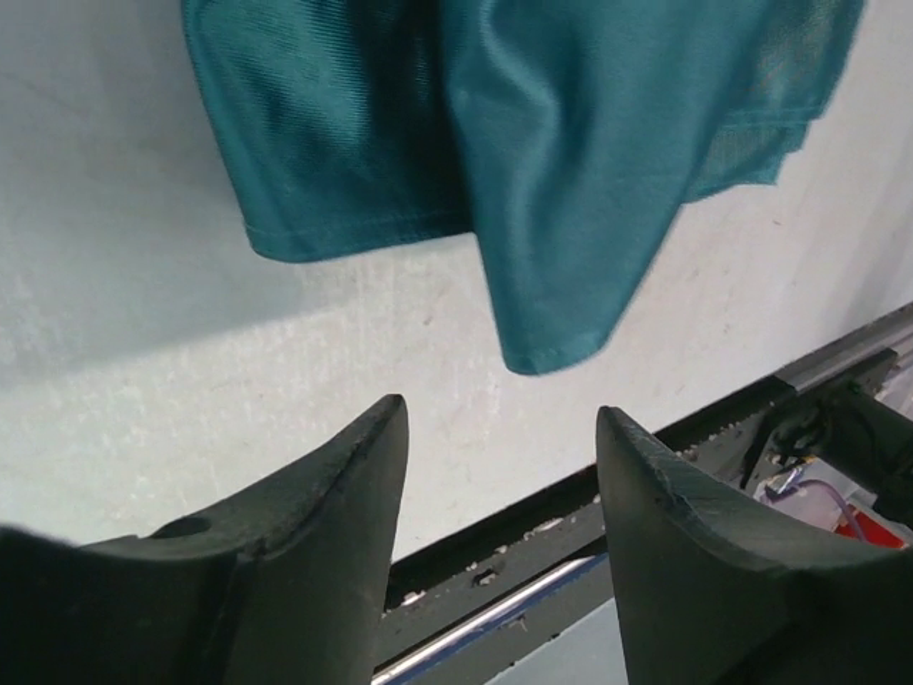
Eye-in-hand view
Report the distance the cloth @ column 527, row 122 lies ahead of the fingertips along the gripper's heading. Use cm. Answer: 4.2 cm
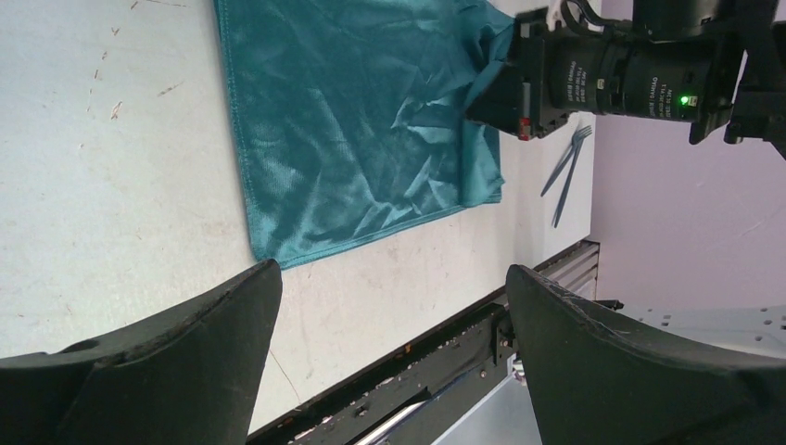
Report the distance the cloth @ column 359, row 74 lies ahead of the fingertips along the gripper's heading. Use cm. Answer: 23.7 cm
